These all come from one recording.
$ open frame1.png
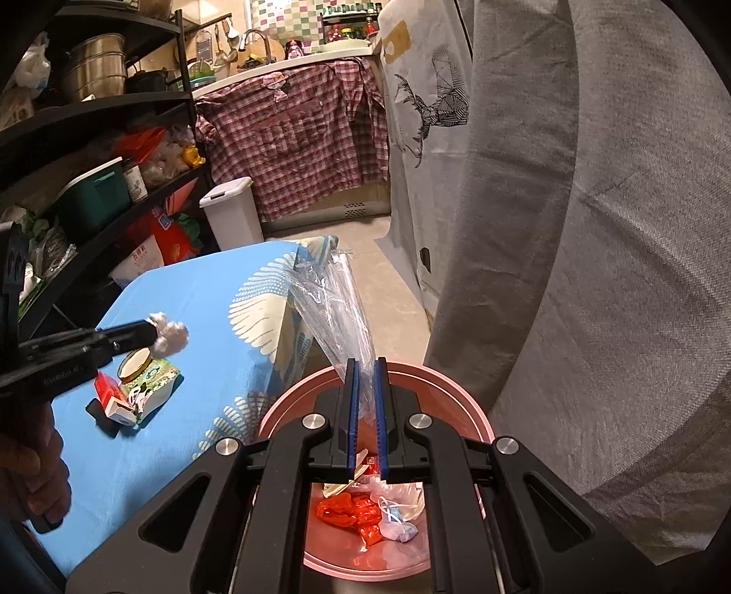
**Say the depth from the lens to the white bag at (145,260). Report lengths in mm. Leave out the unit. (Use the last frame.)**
688

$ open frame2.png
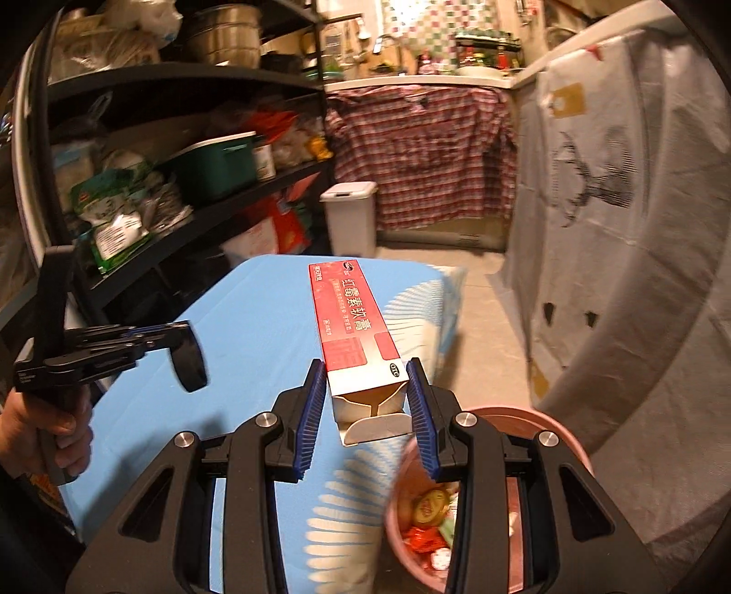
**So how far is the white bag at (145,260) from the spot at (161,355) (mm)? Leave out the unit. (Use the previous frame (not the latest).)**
777

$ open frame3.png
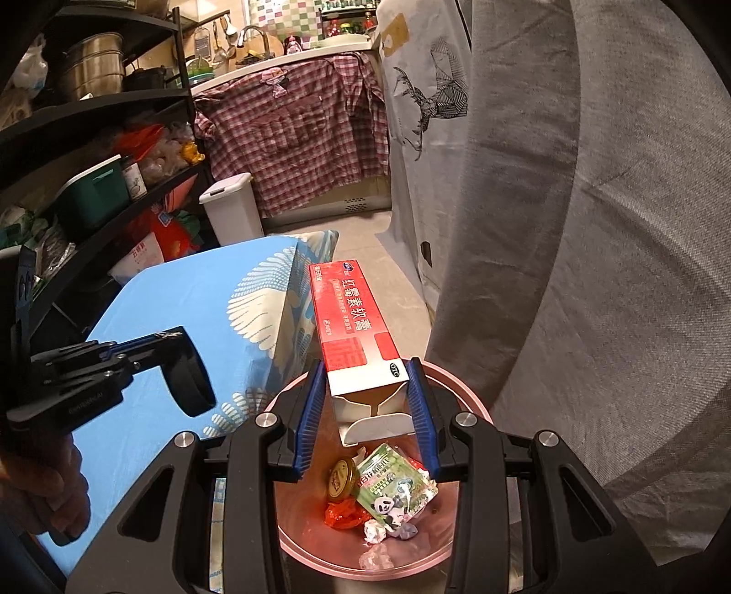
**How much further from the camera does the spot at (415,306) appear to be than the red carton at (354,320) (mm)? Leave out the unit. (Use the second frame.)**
310

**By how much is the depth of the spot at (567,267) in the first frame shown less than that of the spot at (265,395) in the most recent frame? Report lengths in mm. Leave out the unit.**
103

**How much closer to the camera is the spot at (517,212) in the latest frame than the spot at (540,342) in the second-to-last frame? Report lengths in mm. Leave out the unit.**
356

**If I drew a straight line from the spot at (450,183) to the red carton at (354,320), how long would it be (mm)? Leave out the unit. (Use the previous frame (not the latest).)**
1163

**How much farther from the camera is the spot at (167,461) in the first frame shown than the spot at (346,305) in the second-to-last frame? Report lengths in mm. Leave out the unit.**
51

